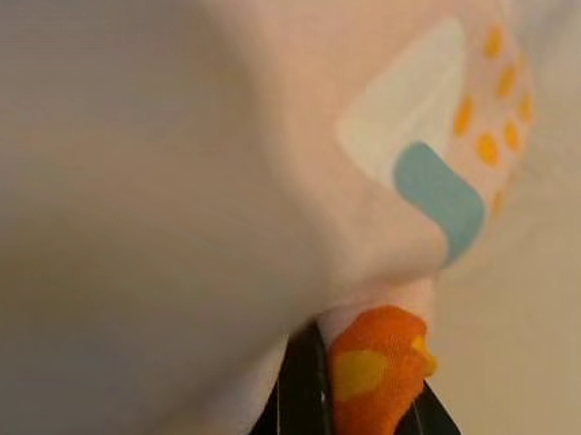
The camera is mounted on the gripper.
Query: Using depth, how far is pixel (x=557, y=359) from the pillow at (x=368, y=397) (centimetres)?
Result: Looks like 17.7 centimetres.
Query: does the pillow at (x=368, y=397) sit further than 4.3 centimetres away from the lens
Result: yes
Query: Are the camera and pixel (x=574, y=200) separated by more than 50 centimetres?
Result: no
